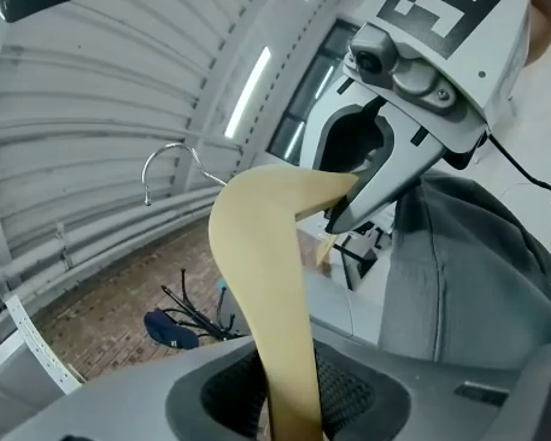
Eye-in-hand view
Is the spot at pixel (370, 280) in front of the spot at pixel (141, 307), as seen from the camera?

no

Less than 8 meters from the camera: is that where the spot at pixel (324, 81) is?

yes

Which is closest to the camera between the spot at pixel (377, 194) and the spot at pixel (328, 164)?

the spot at pixel (377, 194)

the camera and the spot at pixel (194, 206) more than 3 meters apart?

no

